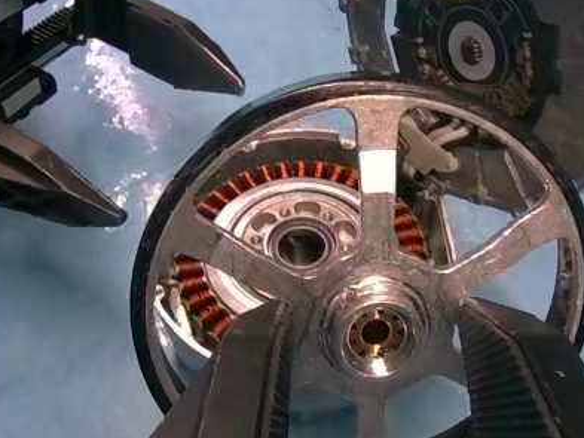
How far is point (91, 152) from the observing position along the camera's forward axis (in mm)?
254

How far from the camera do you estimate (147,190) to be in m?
0.238

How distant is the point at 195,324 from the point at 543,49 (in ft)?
0.370

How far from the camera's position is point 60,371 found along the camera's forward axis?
191 mm

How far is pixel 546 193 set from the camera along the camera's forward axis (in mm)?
105

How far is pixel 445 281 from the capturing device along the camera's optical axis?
0.100m

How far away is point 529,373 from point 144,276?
0.065 m

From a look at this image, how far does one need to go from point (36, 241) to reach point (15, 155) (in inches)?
2.63

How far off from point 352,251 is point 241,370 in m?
0.033

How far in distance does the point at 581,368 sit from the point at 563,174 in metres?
0.045

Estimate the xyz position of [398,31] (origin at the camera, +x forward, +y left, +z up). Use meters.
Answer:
(0.176, -0.032, 0.055)

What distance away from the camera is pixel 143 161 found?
24.9 centimetres

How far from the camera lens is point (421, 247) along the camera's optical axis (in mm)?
177

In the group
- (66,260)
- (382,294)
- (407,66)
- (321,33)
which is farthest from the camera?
(321,33)

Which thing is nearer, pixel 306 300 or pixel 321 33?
pixel 306 300

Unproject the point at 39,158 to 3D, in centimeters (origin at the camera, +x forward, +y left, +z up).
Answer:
(16.6, 7.0, 1.7)

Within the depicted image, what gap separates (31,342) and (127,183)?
0.243ft

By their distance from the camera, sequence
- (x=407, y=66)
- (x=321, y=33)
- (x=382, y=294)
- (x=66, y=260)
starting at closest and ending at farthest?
(x=382, y=294), (x=407, y=66), (x=66, y=260), (x=321, y=33)

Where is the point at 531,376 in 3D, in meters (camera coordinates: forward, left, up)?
(0.071, -0.030, -0.020)

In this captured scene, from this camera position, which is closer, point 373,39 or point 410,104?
point 410,104

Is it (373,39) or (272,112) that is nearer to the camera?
(272,112)

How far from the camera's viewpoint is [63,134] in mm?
261

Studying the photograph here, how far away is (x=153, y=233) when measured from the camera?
0.333 ft
